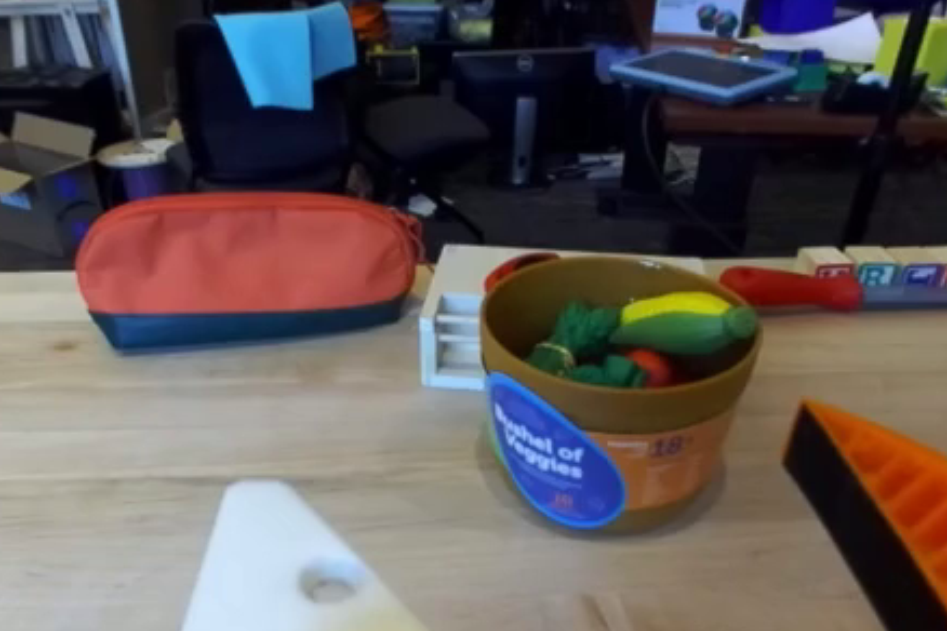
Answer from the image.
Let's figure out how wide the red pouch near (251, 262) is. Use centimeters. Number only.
10.4
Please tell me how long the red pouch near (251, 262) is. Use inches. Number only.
9.5
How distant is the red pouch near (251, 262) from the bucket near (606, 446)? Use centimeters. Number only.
30.3
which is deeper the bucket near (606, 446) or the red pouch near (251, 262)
red pouch
